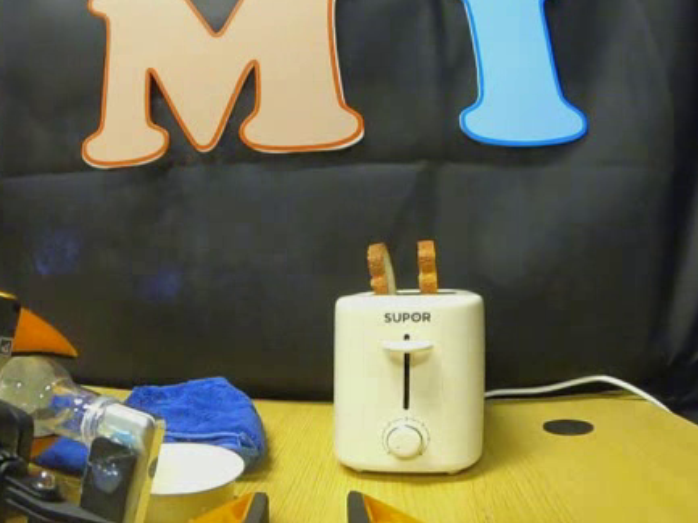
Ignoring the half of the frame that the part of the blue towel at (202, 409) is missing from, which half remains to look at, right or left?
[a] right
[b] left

[b]

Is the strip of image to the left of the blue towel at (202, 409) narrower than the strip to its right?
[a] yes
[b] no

[a]

